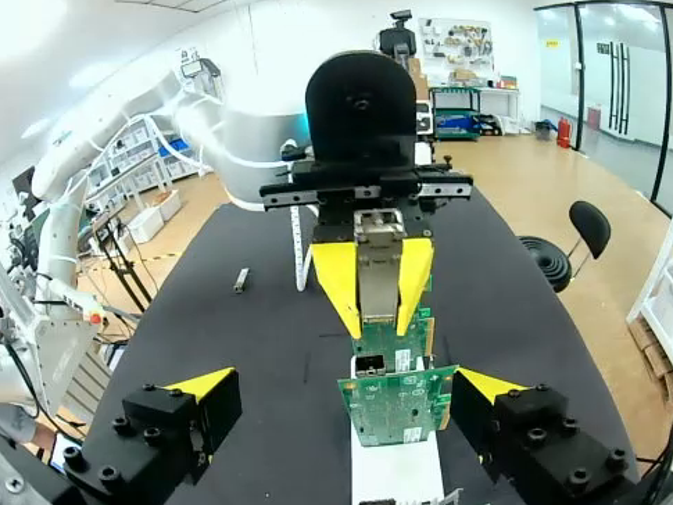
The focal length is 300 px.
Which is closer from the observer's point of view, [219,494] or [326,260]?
[326,260]

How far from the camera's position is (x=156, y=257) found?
2296 millimetres

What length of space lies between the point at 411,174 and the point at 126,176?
3363mm

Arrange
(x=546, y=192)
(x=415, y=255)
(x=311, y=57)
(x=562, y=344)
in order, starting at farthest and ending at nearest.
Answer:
(x=311, y=57) → (x=546, y=192) → (x=562, y=344) → (x=415, y=255)

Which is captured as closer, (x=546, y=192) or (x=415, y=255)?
(x=415, y=255)

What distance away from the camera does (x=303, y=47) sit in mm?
2976

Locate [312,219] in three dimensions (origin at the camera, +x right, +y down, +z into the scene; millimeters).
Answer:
(-49, -68, 609)

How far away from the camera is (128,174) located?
2484mm

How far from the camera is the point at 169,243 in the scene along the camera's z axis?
245.2cm

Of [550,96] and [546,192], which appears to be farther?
[550,96]

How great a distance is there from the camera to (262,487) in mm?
204

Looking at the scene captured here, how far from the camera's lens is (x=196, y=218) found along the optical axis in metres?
2.765

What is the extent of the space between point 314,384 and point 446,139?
12.278 ft

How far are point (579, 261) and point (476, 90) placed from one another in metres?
2.935

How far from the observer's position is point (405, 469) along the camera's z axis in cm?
19.9

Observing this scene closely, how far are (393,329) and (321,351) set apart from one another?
0.456ft

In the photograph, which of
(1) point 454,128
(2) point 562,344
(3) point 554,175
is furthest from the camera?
(1) point 454,128

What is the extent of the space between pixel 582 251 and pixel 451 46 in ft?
10.984

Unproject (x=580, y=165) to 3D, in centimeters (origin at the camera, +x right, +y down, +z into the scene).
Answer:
(283.1, -109.2, 244.2)

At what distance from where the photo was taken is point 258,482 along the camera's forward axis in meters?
0.210

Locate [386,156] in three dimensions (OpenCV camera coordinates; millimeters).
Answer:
(31, -63, 181)

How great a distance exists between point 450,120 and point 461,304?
362.8 cm

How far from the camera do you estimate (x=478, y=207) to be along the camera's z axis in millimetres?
548
